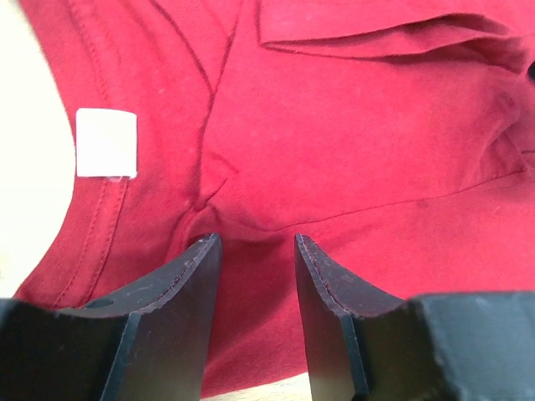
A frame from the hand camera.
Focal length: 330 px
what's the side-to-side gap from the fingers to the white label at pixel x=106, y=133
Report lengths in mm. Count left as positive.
64
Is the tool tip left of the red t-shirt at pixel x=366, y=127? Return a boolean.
true
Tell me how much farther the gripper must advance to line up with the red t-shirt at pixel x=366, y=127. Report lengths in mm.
66
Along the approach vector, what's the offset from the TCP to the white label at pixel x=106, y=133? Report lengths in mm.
31
